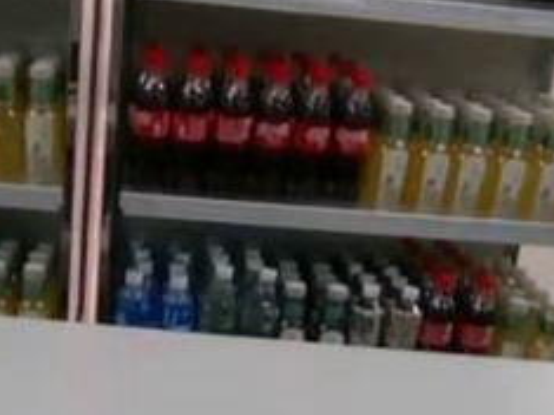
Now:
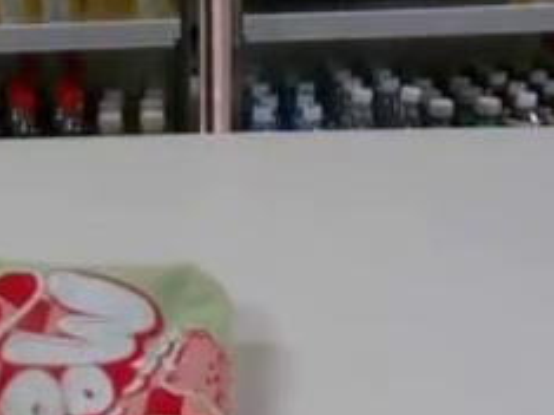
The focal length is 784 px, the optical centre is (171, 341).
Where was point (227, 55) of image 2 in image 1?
[103, 225]
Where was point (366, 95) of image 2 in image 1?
[228, 271]
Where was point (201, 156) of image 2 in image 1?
out of view
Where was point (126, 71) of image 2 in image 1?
[26, 225]
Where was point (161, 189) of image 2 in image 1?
out of view
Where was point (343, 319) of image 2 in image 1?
out of view
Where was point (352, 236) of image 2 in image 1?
out of view
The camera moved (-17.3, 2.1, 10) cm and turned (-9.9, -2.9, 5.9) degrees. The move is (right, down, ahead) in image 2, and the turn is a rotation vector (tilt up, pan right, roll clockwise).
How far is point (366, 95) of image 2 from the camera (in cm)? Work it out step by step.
Match in image 1: (228, 271)
Lens distortion: small
Corrected for the turn = (228, 271) rotated by (9.9, 2.9, -5.9) degrees = (256, 123)
Parallax in x = 256 − 366 = -110 px
Pixels from centre = 256 − 171 = 85 px
Depth = (focal length × move right − pixels from centre × move ahead) / parallax = (784 × (-17.3) − 85 × 10) / (-110) = (-13563.2 − 850) / (-110) = -14413.2 / (-110) = 131.0 cm
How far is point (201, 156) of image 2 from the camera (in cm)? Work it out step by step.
Match in image 1: out of view, so can't triangulate
Depth ≈ 45.1 cm
